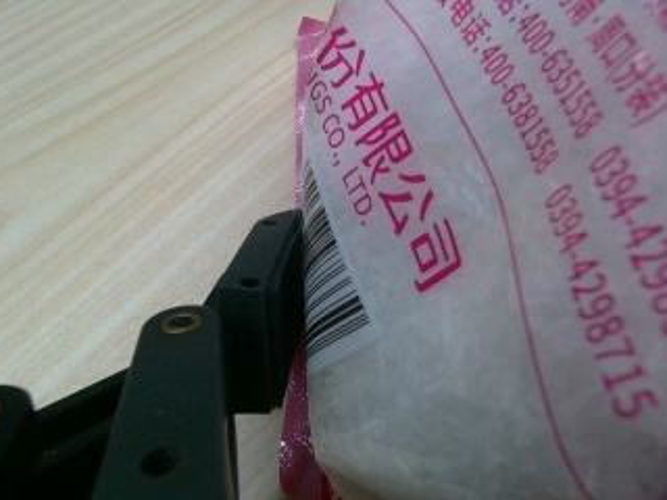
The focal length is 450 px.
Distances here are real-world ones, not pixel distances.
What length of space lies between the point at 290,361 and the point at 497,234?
5.1 cm

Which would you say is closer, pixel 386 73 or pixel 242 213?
pixel 386 73

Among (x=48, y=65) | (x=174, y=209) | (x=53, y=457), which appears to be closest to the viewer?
(x=53, y=457)

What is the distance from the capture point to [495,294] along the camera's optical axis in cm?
5.9

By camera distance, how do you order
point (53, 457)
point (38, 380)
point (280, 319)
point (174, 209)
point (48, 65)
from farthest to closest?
point (48, 65) → point (174, 209) → point (38, 380) → point (280, 319) → point (53, 457)

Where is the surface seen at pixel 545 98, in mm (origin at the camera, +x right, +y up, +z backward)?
(29, 21, -59)

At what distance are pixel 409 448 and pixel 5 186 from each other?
133 millimetres

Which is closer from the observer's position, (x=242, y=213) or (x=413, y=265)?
(x=413, y=265)

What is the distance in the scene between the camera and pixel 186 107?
0.477 feet

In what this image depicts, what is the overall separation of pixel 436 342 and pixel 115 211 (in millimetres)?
100

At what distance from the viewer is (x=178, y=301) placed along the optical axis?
113 mm

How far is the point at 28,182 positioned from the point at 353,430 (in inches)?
4.68

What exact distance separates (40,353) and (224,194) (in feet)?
0.189

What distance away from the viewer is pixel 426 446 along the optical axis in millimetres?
63

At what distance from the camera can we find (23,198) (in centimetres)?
13.1

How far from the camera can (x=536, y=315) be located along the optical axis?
54 millimetres

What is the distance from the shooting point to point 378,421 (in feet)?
0.227

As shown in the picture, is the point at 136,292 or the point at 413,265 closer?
the point at 413,265

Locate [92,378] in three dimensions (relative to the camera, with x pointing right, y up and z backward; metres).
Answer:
(-0.054, -0.029, -0.106)

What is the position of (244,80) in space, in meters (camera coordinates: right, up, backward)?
(-0.029, 0.056, -0.150)

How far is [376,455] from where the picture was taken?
2.68 inches

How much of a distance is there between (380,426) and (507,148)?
1.78 inches

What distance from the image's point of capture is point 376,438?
69mm
